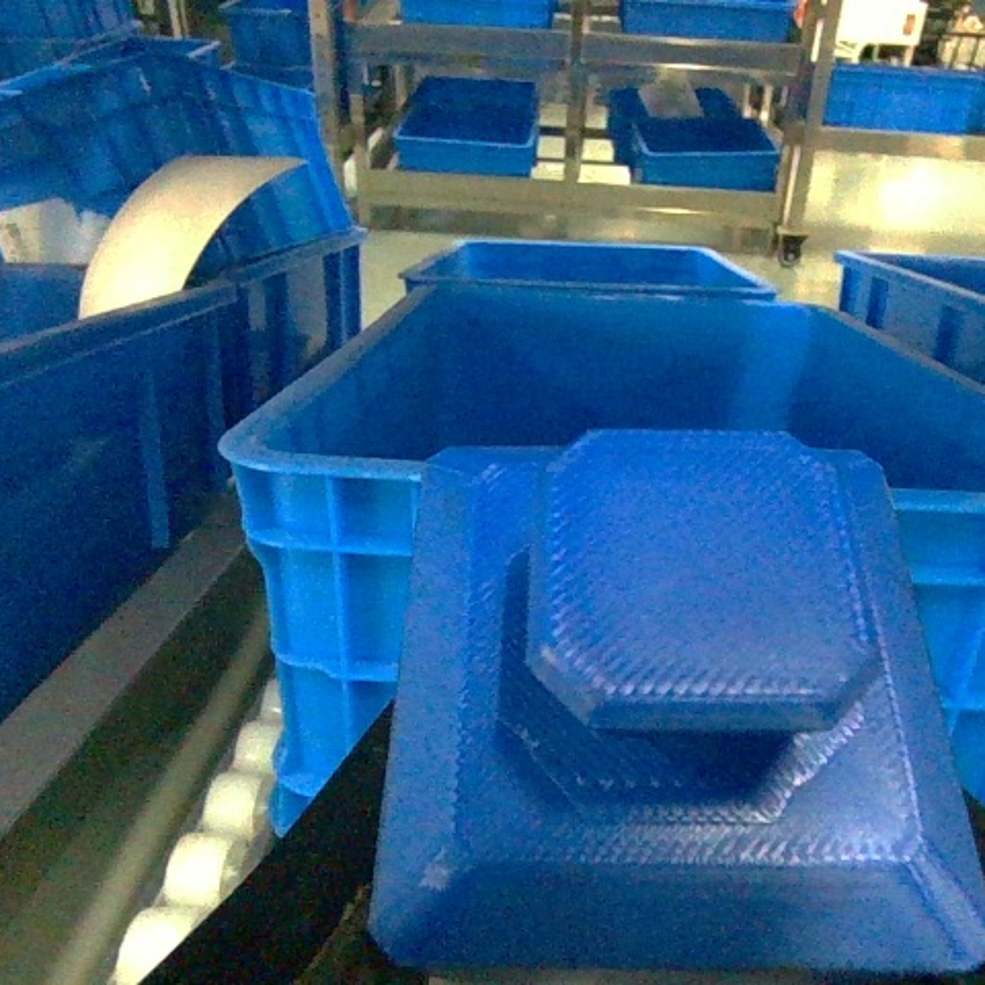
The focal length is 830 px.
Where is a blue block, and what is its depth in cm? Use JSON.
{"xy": [548, 842], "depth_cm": 5.8}
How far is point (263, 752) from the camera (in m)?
0.38
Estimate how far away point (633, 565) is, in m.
0.06
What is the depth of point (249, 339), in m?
0.66
